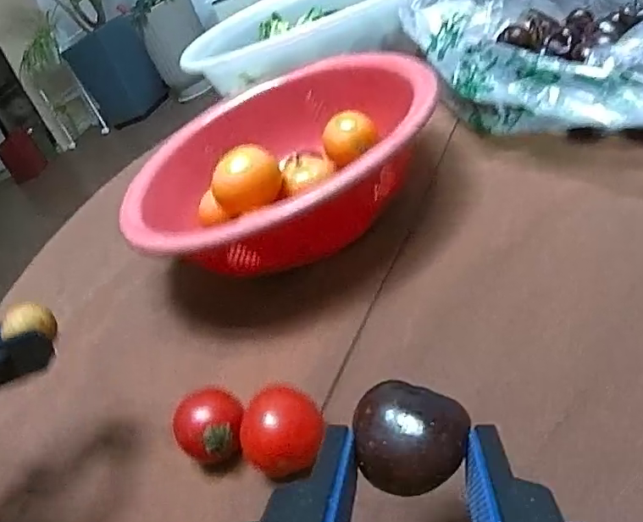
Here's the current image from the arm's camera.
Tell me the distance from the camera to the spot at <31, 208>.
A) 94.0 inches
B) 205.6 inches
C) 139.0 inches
A
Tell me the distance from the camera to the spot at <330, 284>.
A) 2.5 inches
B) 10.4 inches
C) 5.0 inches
B
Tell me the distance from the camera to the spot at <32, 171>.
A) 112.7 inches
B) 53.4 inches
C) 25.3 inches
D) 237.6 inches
A
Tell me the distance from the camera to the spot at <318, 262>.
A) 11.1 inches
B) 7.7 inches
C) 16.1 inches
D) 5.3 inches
A
